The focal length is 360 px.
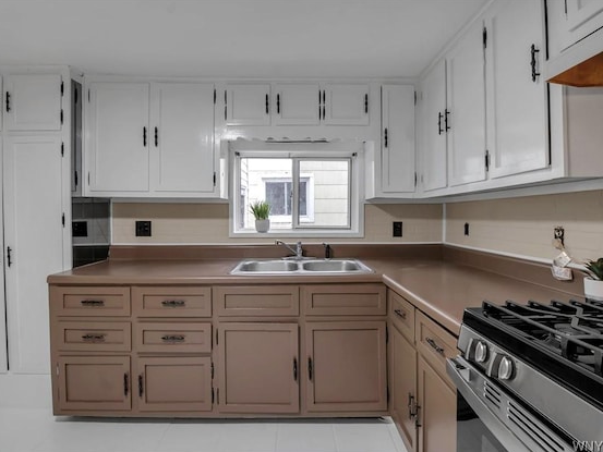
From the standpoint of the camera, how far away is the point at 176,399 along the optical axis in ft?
6.66

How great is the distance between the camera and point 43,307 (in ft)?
7.44

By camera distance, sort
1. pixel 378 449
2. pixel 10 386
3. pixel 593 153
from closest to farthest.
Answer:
pixel 593 153
pixel 378 449
pixel 10 386

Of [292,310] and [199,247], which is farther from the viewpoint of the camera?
[199,247]

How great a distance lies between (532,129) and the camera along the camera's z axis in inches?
52.6

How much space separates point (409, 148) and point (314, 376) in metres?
1.62

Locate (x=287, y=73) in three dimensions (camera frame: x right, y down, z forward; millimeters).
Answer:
(-97, -1022, 2411)

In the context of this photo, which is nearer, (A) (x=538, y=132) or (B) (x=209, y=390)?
(A) (x=538, y=132)

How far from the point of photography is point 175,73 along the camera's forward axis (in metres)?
2.39

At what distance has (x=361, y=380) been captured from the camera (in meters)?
2.06

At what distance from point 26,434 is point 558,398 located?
2.55 m

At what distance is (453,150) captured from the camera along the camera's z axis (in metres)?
1.99

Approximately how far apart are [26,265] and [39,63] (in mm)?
1291

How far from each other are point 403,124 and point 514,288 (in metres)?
1.33

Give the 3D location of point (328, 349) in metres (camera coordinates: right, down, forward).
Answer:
(0.15, 0.70, 2.05)

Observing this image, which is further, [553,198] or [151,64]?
[151,64]

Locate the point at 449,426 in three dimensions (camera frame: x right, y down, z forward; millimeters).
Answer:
(509, 690, 1253)

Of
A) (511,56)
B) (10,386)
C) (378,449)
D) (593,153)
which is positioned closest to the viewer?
(593,153)

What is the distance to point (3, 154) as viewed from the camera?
225 cm

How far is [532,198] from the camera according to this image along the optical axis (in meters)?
1.84

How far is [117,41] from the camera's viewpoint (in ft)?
6.49

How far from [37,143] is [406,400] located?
2.65 metres

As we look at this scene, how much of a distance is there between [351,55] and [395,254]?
1.45 meters
